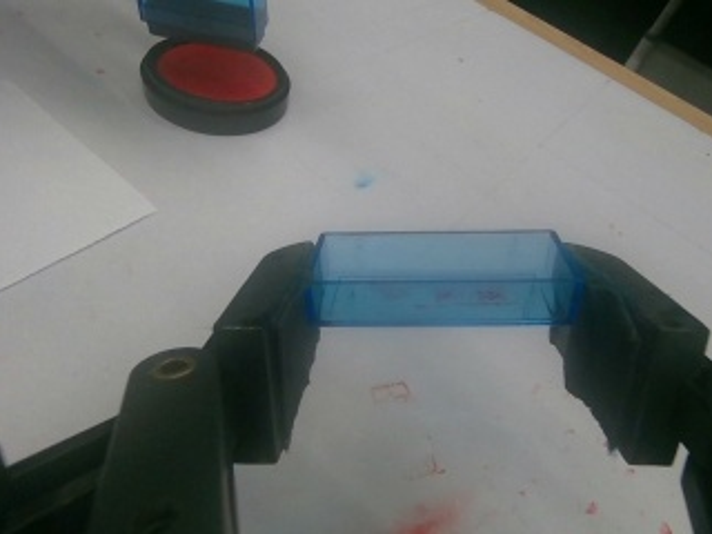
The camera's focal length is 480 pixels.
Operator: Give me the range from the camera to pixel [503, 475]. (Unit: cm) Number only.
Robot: 15.3
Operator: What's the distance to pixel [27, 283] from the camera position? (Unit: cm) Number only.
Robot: 16.6
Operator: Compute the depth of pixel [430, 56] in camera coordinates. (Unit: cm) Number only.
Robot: 32.9
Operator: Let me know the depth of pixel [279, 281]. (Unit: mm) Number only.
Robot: 85
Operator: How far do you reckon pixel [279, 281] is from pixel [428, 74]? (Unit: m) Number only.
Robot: 0.266
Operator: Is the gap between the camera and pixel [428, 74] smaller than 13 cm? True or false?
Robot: false
